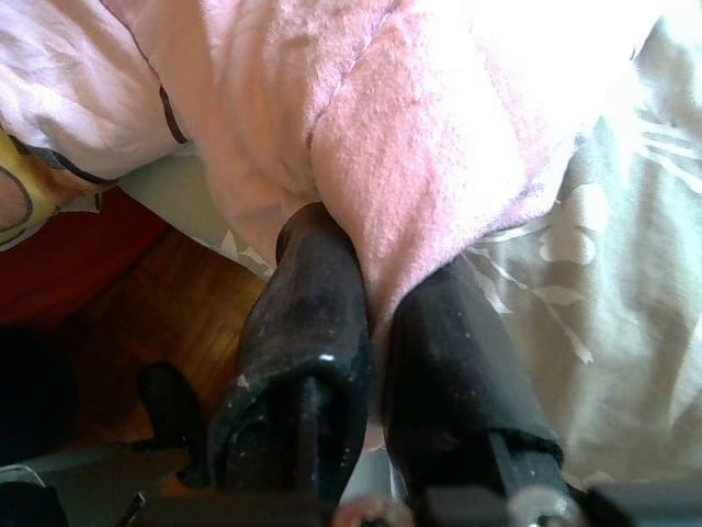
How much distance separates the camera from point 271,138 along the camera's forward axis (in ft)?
0.281

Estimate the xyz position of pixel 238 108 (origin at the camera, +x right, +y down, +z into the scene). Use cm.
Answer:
(-2.4, -3.3, 9.5)

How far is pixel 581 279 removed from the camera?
0.221m

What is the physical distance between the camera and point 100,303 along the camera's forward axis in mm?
822

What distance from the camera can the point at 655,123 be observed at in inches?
8.48

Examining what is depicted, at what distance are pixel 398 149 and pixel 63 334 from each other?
3.143 ft

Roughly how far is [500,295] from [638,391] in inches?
3.45

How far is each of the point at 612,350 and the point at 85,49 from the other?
0.298 meters

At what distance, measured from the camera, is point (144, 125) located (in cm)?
21.0

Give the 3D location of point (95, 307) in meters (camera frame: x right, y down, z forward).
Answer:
(-0.474, 0.090, 0.823)

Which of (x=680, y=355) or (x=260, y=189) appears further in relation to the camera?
(x=680, y=355)

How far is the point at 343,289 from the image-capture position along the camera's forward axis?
0.056 meters

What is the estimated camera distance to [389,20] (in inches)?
2.80

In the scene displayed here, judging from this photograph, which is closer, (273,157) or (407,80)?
(407,80)

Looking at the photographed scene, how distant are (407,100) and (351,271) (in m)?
0.027

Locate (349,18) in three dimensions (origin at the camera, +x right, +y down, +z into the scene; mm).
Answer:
(0, -41, 73)

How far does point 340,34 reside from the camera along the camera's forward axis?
0.239 feet

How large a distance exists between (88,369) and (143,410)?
0.139 metres

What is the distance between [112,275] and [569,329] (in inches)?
30.05

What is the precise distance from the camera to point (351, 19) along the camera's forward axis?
73 mm

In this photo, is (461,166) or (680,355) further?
(680,355)

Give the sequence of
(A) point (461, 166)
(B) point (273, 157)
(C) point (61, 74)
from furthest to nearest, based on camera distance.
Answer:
(C) point (61, 74), (B) point (273, 157), (A) point (461, 166)

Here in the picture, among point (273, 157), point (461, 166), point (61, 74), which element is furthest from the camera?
point (61, 74)
